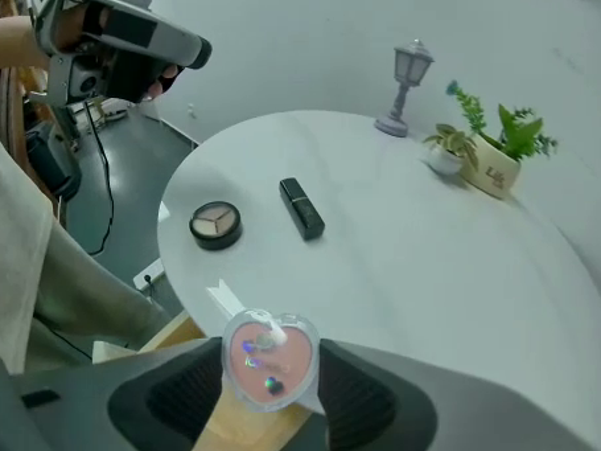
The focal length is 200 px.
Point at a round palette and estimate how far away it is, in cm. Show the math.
Pixel: (214, 222)
Edge pixels: (191, 229), (240, 222)
Apparent size = sqrt((240 - 191)^2 + (229 - 222)^2) = 49 px
Real size ≈ 4.8 cm
Depth = focal length * real size / apparent size = 200 * 4.8 / 49 = 19.6 cm
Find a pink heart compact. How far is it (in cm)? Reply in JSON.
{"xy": [270, 365], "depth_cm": 10.1}
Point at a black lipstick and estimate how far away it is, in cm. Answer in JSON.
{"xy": [301, 208], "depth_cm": 19.2}
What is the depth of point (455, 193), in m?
0.247
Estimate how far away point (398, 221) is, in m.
0.210
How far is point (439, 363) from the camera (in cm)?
12.2
